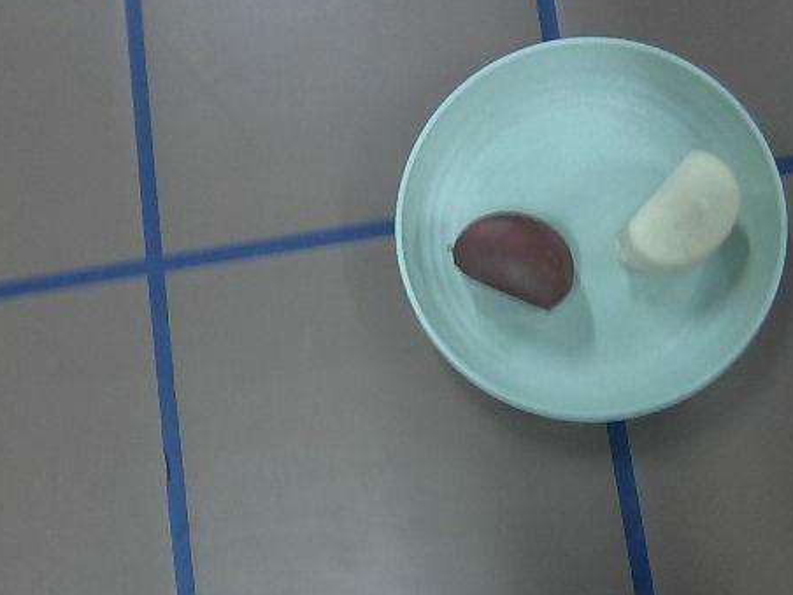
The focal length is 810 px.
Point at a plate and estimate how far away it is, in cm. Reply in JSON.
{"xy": [569, 130], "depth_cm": 44.8}
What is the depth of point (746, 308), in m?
0.412
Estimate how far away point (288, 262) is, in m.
0.458
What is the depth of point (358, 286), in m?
0.453
